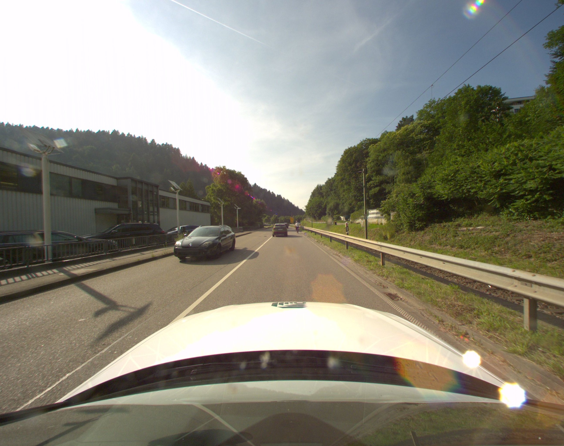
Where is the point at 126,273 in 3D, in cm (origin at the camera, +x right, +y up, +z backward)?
(-508, -162, -672)

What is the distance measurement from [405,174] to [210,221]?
50.1 meters

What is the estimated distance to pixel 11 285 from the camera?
16.4ft

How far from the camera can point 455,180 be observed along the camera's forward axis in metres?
15.2

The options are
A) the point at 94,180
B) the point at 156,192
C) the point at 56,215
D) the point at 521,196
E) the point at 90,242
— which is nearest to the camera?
the point at 90,242

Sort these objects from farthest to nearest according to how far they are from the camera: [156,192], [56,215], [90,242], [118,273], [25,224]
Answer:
1. [156,192]
2. [56,215]
3. [25,224]
4. [90,242]
5. [118,273]

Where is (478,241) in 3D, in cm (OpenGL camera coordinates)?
(1151, -118, -1260)

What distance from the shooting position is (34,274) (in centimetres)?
602

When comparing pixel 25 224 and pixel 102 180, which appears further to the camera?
pixel 102 180

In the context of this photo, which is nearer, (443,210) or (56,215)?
(56,215)

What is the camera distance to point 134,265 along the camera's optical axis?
7.90 m

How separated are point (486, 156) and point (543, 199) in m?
3.98

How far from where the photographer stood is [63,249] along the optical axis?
8625mm

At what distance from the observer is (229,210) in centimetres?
4778

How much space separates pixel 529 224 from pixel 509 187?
7.70 feet

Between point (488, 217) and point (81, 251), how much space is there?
2306 centimetres

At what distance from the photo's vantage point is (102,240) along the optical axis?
29.5 feet

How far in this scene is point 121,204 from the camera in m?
24.6

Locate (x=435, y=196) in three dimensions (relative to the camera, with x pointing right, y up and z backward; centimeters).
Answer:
(1208, 200, -1709)

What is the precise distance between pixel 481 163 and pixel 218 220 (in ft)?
162

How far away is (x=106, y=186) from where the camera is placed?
63.2ft

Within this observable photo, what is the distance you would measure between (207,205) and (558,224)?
4406cm

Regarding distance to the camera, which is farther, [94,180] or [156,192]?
[156,192]
